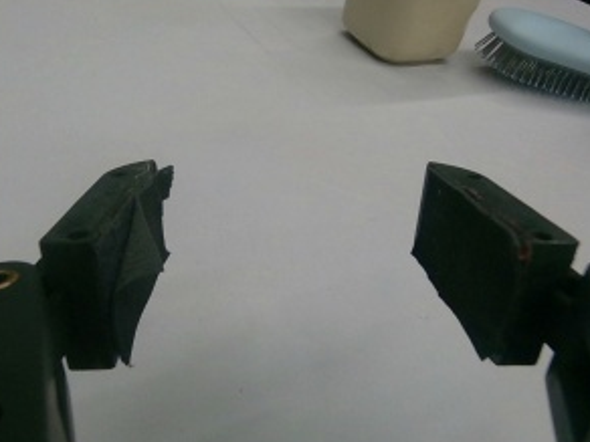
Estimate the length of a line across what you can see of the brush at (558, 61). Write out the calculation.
True size ~ 5.2 cm
Edge pixels: (549, 91), (571, 24)
Size in pixels = sqrt((571 - 549)**2 + (91 - 24)**2) = 71 px
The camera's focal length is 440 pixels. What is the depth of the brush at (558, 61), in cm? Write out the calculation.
Distance = focal length * true size / size in pixels = 440 * 5.2 / 71 = 32.2 cm
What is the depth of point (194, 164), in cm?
21.7
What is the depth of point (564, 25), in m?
0.338
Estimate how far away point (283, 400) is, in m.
0.138
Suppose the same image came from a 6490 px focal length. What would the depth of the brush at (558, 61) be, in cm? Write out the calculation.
Distance = focal length * true size / size in pixels = 6490 * 5.2 / 71 = 475.3 cm
